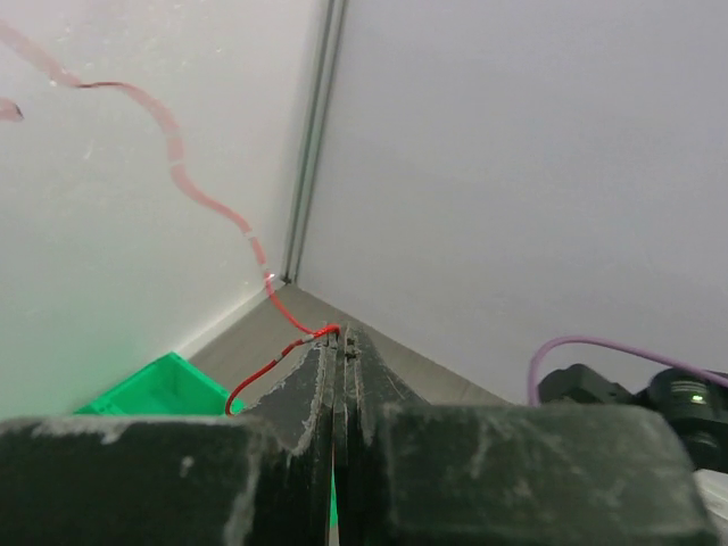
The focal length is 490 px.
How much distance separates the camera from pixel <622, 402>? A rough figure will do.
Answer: 46 cm
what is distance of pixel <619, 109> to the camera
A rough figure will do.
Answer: 66 cm
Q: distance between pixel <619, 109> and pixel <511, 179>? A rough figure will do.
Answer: 17 cm
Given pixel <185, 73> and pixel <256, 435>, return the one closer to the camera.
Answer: Pixel <256, 435>
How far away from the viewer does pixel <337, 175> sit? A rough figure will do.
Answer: 91 cm
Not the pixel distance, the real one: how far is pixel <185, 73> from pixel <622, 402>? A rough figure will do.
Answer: 59 cm
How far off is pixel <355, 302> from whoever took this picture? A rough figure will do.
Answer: 101 cm
